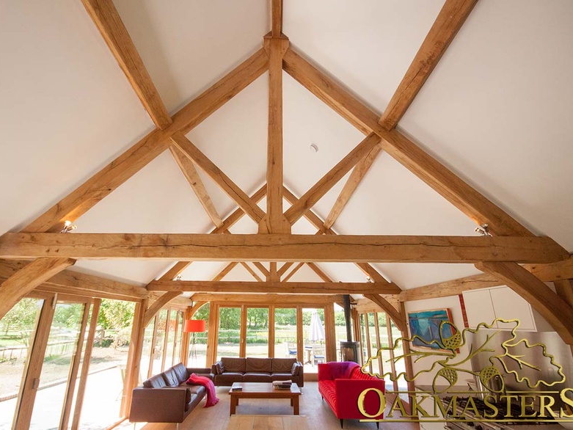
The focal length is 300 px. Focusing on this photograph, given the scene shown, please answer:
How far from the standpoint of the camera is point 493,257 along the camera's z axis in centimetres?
313

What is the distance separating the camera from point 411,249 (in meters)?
3.14

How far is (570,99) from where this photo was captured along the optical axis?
225 cm

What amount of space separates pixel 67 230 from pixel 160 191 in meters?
1.37

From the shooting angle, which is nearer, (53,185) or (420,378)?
(53,185)

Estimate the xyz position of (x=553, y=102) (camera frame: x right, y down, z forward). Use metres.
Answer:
(1.97, -0.84, 2.32)

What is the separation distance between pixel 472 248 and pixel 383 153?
1.57 m

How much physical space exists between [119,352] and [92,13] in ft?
18.7

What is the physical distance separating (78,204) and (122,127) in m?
0.93

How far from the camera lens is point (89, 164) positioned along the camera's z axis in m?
2.98

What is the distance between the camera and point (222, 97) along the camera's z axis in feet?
11.9

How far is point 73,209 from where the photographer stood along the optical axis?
3.03m

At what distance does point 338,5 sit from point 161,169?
111 inches

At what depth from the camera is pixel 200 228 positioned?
6284 millimetres

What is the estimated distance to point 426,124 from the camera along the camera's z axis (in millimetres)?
3214

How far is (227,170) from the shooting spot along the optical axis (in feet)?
17.5

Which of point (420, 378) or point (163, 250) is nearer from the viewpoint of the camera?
point (163, 250)

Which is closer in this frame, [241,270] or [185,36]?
[185,36]

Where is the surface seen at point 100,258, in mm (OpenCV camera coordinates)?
(-1894, 444, 2961)

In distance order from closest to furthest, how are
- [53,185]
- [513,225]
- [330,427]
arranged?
[53,185] < [513,225] < [330,427]

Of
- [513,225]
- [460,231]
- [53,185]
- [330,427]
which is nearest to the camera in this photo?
[53,185]

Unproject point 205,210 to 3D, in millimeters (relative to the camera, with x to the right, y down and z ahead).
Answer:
(-1560, -93, 5637)

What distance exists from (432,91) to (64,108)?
3.30 meters
